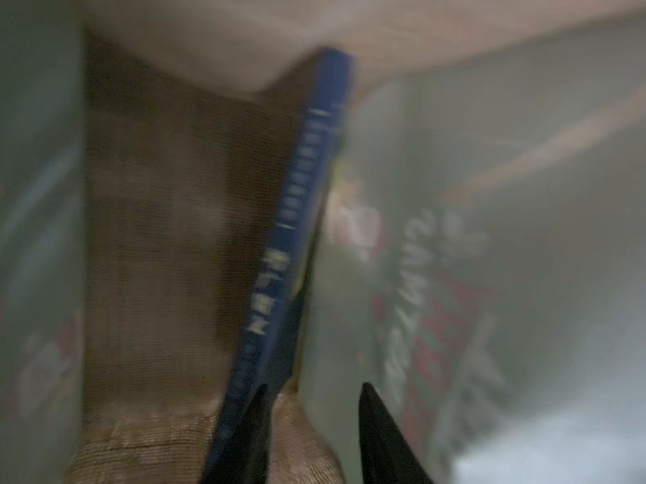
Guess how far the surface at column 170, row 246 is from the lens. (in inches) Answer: 6.8 inches.
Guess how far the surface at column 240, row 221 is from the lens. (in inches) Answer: 7.4 inches.
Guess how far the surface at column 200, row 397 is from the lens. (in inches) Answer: 8.1 inches.
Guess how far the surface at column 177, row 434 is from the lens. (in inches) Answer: 7.2 inches.
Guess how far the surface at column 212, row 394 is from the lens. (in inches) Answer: 8.3 inches.
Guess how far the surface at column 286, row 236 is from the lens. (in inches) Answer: 3.3 inches.
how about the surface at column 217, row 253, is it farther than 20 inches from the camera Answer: No.
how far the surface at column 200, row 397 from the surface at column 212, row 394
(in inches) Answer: 0.3 inches.
